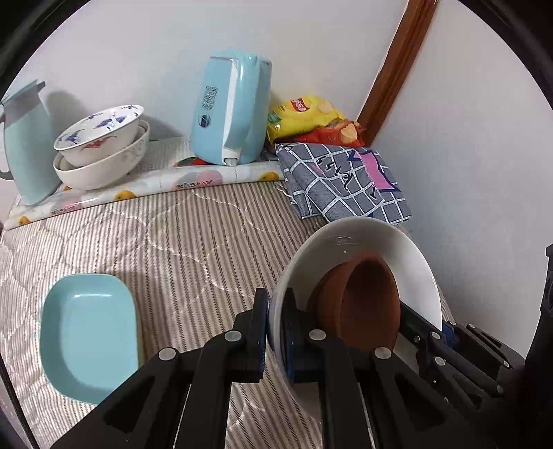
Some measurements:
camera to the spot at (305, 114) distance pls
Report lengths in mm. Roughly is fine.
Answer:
~396 mm
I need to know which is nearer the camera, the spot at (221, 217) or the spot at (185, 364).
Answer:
the spot at (185, 364)
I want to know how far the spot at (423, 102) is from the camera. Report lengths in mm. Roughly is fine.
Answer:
~367 mm
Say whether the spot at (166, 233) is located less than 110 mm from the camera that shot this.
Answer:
no
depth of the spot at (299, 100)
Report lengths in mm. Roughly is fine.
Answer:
~410 mm
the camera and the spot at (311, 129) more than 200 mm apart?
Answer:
yes
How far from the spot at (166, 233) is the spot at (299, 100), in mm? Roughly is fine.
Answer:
~400 mm
